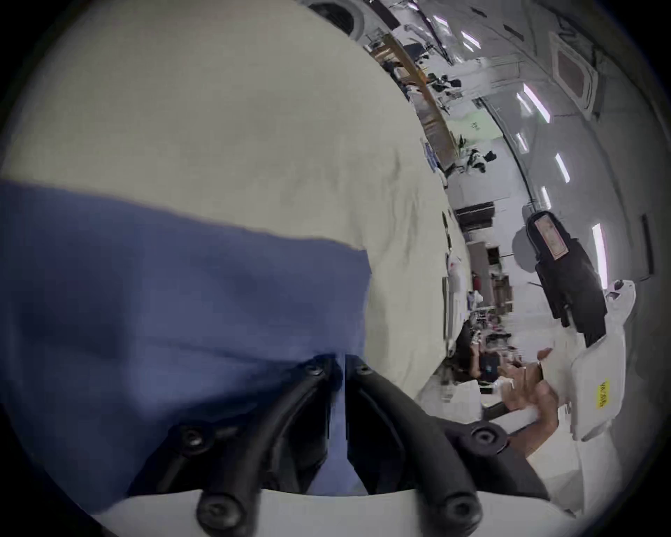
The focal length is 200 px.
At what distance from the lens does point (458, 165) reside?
3.133 metres

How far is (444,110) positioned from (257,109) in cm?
489.4

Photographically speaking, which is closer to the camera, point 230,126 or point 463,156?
point 230,126

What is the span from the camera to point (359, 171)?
209mm

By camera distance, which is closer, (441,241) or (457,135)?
(441,241)

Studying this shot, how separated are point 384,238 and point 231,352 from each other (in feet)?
0.664

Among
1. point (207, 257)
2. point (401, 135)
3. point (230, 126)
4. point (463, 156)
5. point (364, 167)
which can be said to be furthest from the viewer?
point (463, 156)

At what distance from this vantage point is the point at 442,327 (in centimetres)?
43.1

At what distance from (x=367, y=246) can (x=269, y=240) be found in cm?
11.7

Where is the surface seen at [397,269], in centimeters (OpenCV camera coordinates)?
(8.1, 0.0, 25.4)

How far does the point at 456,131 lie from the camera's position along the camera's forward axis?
3.463 meters

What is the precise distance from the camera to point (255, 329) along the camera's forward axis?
0.089 meters

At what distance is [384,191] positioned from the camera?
0.826ft

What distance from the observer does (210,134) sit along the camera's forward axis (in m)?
0.088

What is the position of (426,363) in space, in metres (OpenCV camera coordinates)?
(0.173, 0.180, 0.329)

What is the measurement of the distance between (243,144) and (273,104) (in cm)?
6.0

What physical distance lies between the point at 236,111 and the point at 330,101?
142mm

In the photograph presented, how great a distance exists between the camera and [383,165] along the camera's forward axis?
0.266m

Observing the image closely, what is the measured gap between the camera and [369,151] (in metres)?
0.239

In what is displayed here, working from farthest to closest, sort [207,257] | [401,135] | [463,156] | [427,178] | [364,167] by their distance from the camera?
[463,156] → [427,178] → [401,135] → [364,167] → [207,257]

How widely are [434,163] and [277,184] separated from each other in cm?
79.7

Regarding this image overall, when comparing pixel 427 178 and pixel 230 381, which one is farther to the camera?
pixel 427 178

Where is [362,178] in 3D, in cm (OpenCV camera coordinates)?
(3.0, -10.3, 21.2)
